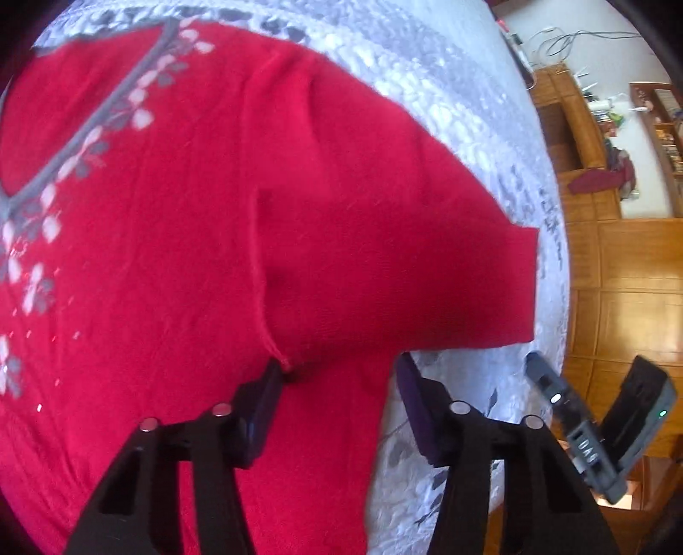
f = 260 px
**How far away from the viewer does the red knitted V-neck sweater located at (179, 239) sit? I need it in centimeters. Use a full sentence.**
The camera is separated from the red knitted V-neck sweater located at (179, 239) by 12.8 cm.

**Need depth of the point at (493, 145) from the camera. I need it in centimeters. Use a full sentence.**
The point at (493, 145) lies at roughly 30.9 cm from the camera.

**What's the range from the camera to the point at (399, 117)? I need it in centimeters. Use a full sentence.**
The estimated depth of the point at (399, 117) from the camera is 21.6 cm.

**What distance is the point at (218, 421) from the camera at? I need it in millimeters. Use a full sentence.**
The estimated depth of the point at (218, 421) from the camera is 73 mm.

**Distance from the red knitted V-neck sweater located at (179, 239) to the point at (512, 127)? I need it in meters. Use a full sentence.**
The distance separating the point at (512, 127) and the red knitted V-neck sweater located at (179, 239) is roughly 0.582 m.

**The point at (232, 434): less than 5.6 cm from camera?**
no

